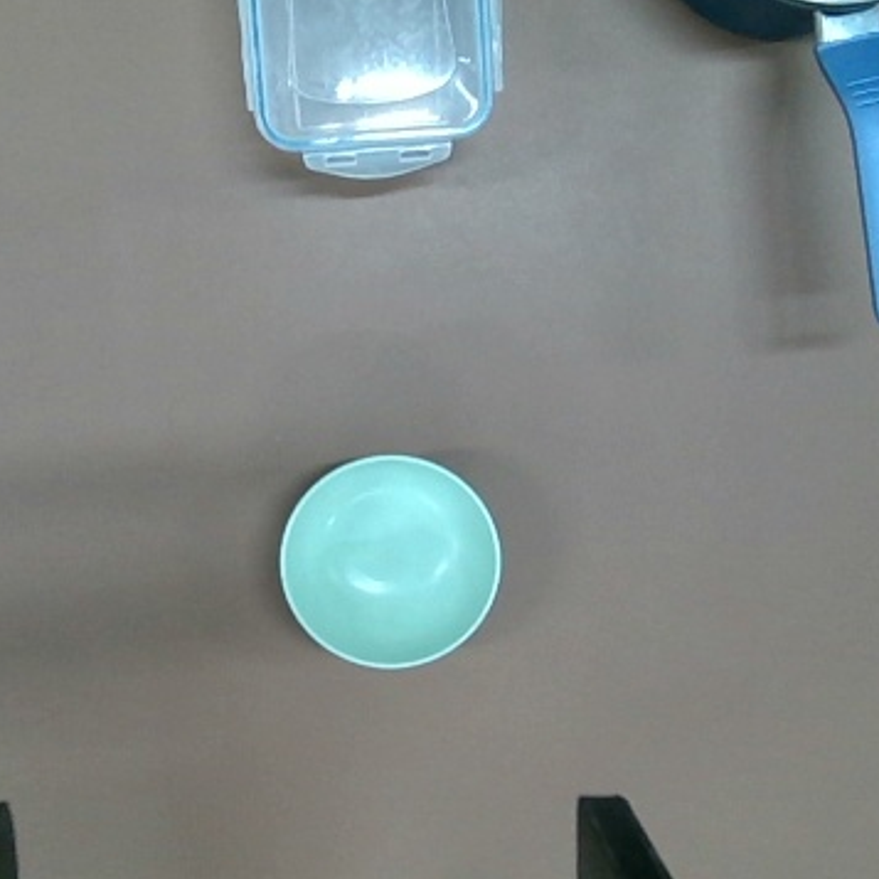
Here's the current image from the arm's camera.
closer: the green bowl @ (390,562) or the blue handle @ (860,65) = the blue handle
